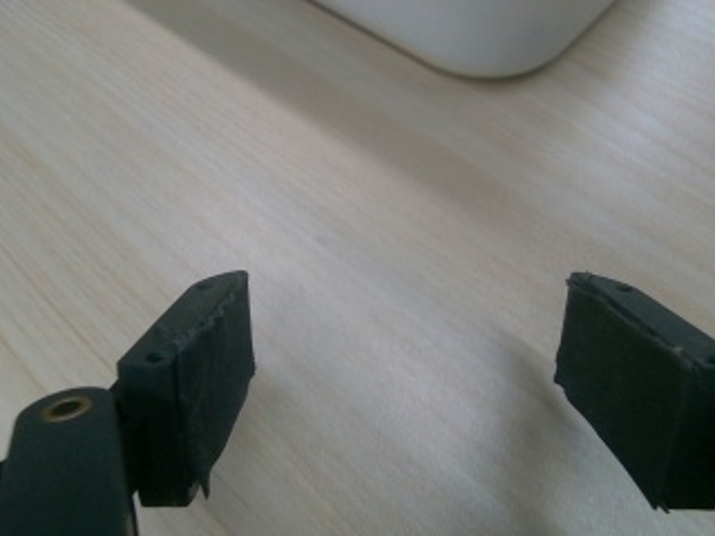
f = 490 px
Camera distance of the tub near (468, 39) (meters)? The tub near (468, 39) sits about 0.14 meters away.
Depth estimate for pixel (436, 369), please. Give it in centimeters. Its depth is about 11 centimeters.
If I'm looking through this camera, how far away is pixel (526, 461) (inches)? It's about 4 inches away.
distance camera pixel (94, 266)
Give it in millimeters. Close to 127 millimeters.
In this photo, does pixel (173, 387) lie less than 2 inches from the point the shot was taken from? No.
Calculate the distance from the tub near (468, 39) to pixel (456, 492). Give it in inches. It's about 5 inches.
